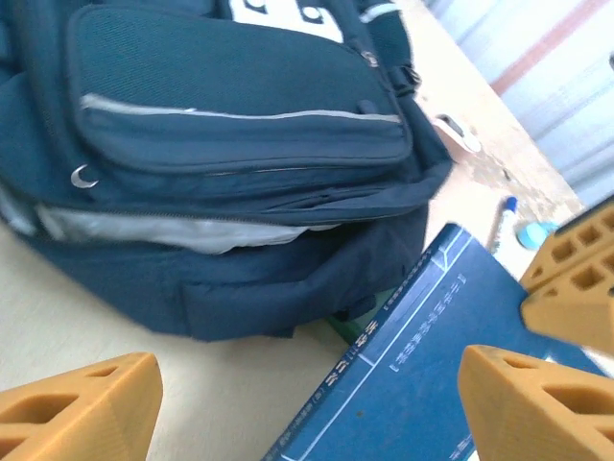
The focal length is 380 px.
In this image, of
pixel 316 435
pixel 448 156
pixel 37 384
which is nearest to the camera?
pixel 37 384

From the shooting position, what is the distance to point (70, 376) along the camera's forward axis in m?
0.078

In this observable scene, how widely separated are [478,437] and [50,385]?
93mm

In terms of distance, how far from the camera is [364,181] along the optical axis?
0.267 m

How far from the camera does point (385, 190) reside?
239mm

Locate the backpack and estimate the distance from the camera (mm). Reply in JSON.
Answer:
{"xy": [240, 144], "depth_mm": 223}

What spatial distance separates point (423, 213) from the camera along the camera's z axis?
27.4 cm

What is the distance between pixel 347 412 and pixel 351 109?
219mm

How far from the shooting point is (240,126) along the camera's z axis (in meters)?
0.230

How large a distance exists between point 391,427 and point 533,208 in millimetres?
461

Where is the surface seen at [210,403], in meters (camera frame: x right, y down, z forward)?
(-0.053, 0.098, 0.211)

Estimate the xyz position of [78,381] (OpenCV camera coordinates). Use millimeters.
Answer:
(-45, 30, 75)

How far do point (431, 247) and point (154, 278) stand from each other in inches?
5.07

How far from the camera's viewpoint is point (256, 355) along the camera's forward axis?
23.7cm

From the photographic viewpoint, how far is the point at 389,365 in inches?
5.64

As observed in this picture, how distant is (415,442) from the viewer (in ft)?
0.496

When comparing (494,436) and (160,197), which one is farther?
(160,197)

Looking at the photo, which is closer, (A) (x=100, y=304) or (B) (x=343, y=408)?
(B) (x=343, y=408)
